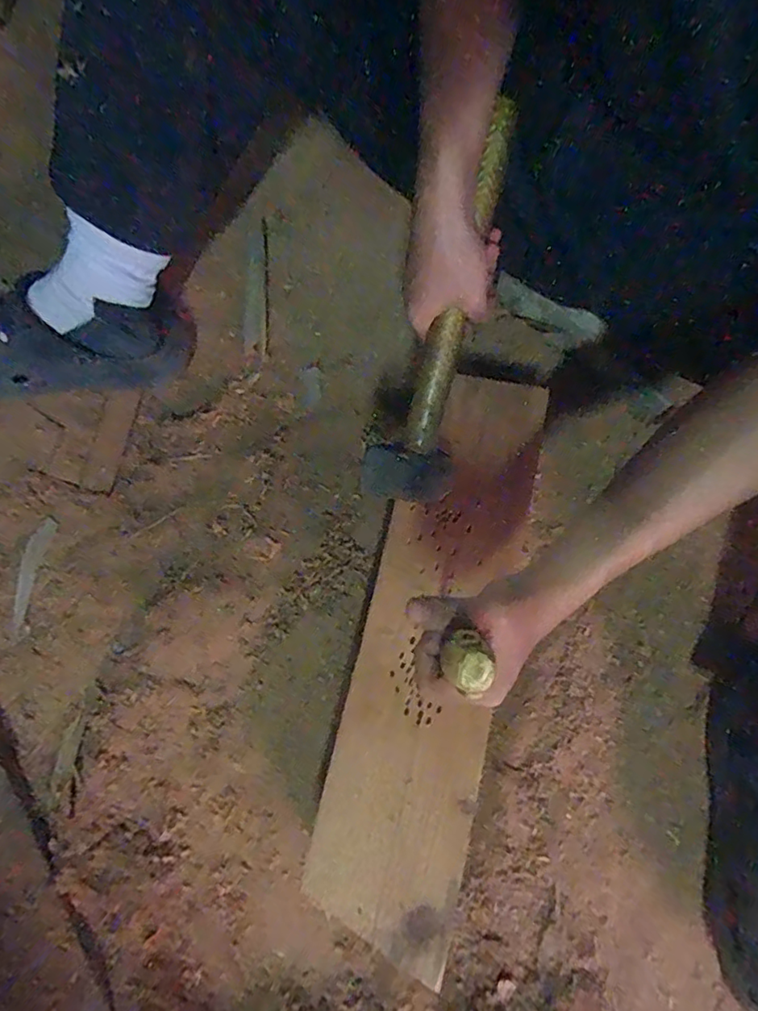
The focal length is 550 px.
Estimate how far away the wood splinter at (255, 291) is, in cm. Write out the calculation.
Opposite edges: (260, 221), (260, 362)
Physical span ≈ 16.3 cm
Apparent span = 362 − 221 = 141 px
Distance = focal length × physical span ÷ apparent span = 550 × 16.3 ÷ 141 = 63.6 cm
